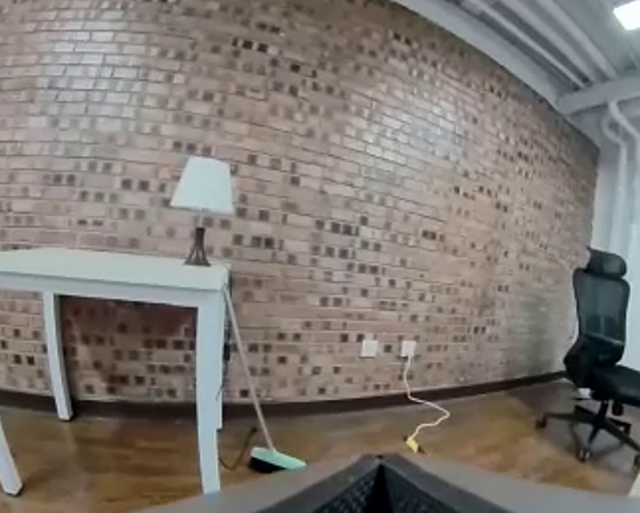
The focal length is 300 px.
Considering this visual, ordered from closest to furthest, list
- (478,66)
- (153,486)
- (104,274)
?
1. (104,274)
2. (153,486)
3. (478,66)

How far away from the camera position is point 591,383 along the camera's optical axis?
3.550ft

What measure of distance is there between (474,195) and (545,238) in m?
0.82

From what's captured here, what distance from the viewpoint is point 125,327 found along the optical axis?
45.40 inches

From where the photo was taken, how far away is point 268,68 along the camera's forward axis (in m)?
1.28

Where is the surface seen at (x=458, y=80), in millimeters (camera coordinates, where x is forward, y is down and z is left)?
(1579, -1089, -784)

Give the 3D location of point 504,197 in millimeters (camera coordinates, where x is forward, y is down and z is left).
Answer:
(1717, -422, -1170)

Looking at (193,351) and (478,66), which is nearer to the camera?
(193,351)

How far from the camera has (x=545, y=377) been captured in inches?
78.24

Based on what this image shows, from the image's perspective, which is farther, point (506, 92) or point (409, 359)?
point (506, 92)

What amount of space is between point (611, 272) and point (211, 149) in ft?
7.34

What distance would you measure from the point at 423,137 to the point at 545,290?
5.023 ft

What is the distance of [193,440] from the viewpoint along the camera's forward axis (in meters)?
1.08

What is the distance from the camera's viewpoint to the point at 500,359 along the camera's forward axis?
1.79 m

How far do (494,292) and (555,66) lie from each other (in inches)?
67.03

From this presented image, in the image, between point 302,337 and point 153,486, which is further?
point 302,337

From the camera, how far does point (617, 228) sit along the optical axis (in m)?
1.72

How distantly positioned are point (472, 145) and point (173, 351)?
1.93 meters

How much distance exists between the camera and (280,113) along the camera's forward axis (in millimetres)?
1315

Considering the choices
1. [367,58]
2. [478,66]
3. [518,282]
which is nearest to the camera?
[367,58]

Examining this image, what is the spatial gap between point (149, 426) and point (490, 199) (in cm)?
220.2

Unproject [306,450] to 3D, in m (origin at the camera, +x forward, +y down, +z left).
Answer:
(1.098, 0.812, 0.080)

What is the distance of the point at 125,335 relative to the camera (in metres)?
1.15
